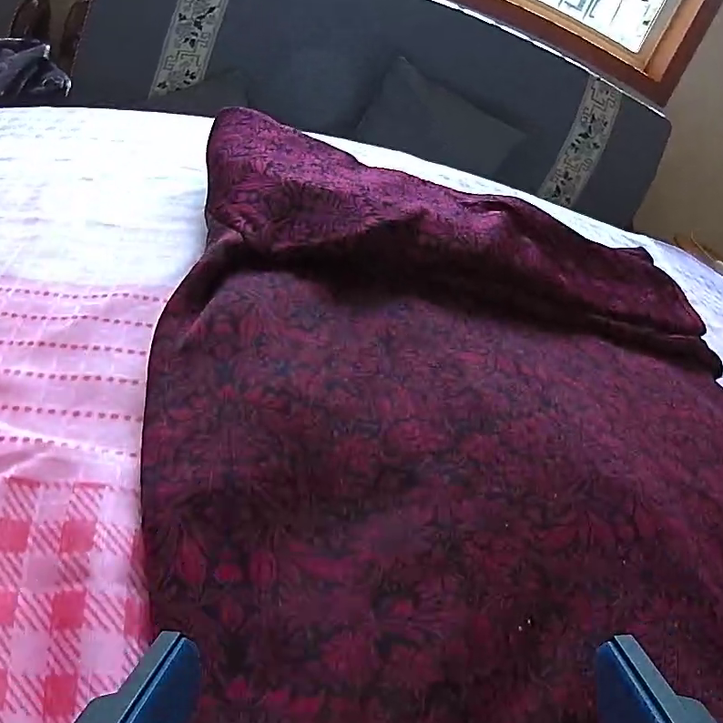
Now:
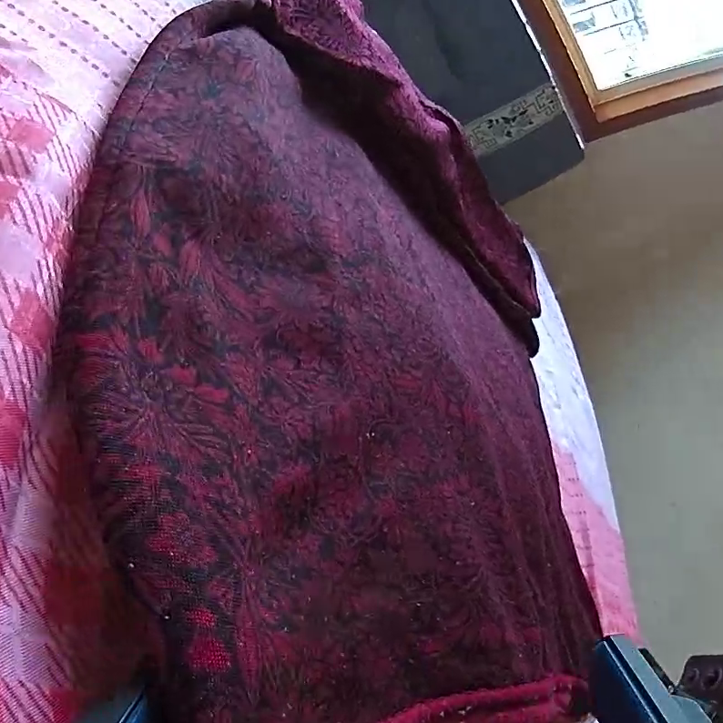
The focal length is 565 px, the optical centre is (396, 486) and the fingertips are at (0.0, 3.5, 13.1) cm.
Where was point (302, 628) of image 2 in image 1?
out of view
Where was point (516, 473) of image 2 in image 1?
out of view
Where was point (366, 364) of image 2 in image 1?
[498, 552]
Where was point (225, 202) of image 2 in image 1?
[278, 487]
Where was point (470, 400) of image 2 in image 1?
[642, 505]
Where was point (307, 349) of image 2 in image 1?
[423, 578]
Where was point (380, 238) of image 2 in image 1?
[474, 394]
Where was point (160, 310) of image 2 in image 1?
[240, 646]
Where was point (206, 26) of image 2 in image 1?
[189, 311]
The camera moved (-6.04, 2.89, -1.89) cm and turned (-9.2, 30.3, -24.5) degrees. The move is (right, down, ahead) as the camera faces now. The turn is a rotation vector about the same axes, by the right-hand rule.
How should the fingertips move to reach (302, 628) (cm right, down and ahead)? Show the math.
Match in image 1: out of view, so can't triangulate
Estimated depth ≈ 13.9 cm
Right of the camera = (x - centre x) × depth / focal length = (302 - 396) × 13.9 / 565 = -2.3 cm
Down from the camera = (y - centre y) × depth / focal length = (628 - 486) × 13.9 / 565 = 3.5 cm
From the fingertips = (right, down, depth) - fingertips = (-2.3, 3.5, 13.9) - (0.0, 3.5, 13.1) = (-2.3, 0.0, 0.8) cm
Between the fingers? maybe
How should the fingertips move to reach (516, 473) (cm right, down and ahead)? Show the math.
Match in image 1: out of view, so can't triangulate
Estimated depth ≈ 32.4 cm
Right of the camera = (x - centre x) × depth / focal length = (516 - 396) × 32.4 / 565 = 6.9 cm
Down from the camera = (y - centre y) × depth / focal length = (473 - 486) × 32.4 / 565 = -0.7 cm
From the fingertips = (right, down, depth) - fingertips = (6.9, -0.7, 32.4) - (0.0, 3.5, 13.1) = (6.9, -4.2, 19.3) cm
Between the fingers? no
